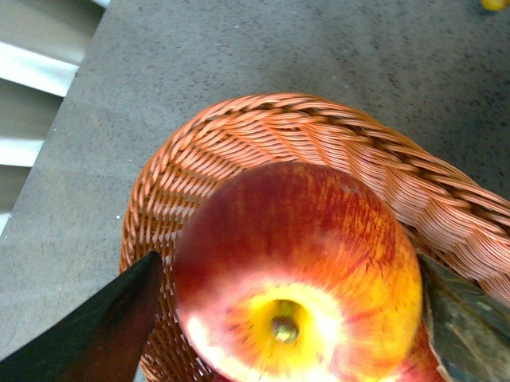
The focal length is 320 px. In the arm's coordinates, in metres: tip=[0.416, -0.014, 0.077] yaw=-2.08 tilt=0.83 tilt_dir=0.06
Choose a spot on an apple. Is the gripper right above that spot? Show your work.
Apple: at (298, 278)
Going straight down, the gripper lands at: (282, 262)
Error right in the picture ≈ 0.014 m
Error up in the picture ≈ -0.002 m
Picture right, in the arm's axes = (cos(yaw), sin(yaw)) = (cos(-2.08), sin(-2.08)) = (-0.487, -0.873)
Picture up, in the arm's axes = (-sin(yaw), cos(yaw)) = (0.873, -0.487)
Move = error right × picture right + error up × picture up = 0.014 × (-0.487, -0.873) + (-0.002) × (0.873, -0.487) = (-0.009, -0.011) m
Goal = tip + move = (0.416, -0.014) + (-0.009, -0.011) = (0.407, -0.025) m
Length of the move = √((-0.009)² + (-0.011)²) = 0.014 m
Lined up (within 0.02 m)? 0.014 < 0.02, so yes
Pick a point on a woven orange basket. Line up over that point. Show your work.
Woven orange basket: at (456, 222)
Going straight down, the gripper lands at: (282, 262)
Error right in the picture ≈ 0.053 m
Error up in the picture ≈ 0.017 m
Picture right, in the arm's axes = (cos(yaw), sin(yaw)) = (cos(-2.08), sin(-2.08)) = (-0.487, -0.873)
Picture up, in the arm's axes = (-sin(yaw), cos(yaw)) = (0.873, -0.487)
Move = error right × picture right + error up × picture up = 0.053 × (-0.487, -0.873) + 0.017 × (0.873, -0.487) = (-0.011, -0.055) m
Goal = tip + move = (0.416, -0.014) + (-0.011, -0.055) = (0.405, -0.069) m
Length of the move = √((-0.011)² + (-0.055)²) = 0.056 m
Lined up before moving (within 0.02 m)? 0.056 ≥ 0.02, so no
